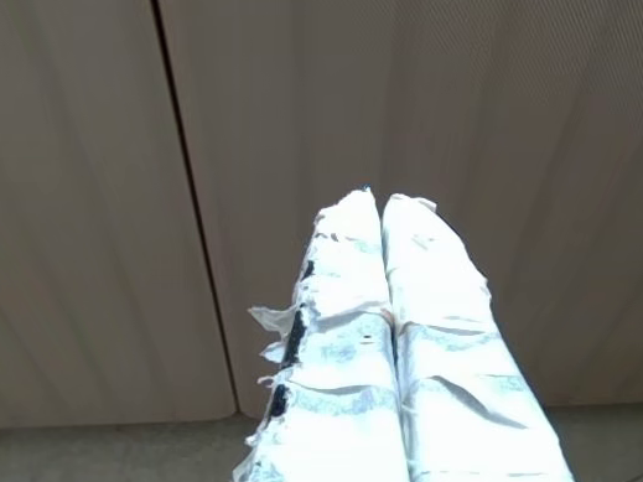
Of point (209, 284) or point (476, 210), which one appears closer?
point (476, 210)

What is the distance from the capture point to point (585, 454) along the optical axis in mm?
749

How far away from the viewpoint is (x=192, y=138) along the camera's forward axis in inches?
16.06

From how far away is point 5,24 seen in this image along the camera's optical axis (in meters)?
0.343

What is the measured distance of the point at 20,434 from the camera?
29.53 inches

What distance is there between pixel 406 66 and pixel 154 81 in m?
0.116

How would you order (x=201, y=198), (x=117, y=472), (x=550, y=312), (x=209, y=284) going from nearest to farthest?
(x=201, y=198)
(x=209, y=284)
(x=550, y=312)
(x=117, y=472)

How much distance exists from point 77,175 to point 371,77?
0.164 meters

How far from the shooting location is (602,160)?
43.7 cm

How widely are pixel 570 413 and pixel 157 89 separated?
55.4 centimetres

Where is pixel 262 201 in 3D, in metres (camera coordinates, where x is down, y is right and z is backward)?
(-0.022, -0.034, -0.454)

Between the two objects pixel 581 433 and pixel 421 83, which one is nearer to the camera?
pixel 421 83

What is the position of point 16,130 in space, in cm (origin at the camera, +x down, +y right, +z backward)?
(-5.4, -15.0, -39.7)

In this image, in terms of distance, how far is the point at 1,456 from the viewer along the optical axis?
73.7cm

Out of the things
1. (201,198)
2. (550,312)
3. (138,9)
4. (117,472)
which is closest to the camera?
(138,9)

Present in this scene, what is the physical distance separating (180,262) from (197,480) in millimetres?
307

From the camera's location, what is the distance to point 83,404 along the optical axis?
67.0 centimetres

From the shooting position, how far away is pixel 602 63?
37.8cm

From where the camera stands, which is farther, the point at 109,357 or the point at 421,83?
the point at 109,357

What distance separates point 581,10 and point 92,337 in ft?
1.291

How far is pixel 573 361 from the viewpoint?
646mm

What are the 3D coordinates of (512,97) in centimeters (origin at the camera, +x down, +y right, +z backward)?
(-6.9, 9.2, -39.4)

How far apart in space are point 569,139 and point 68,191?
0.875 feet
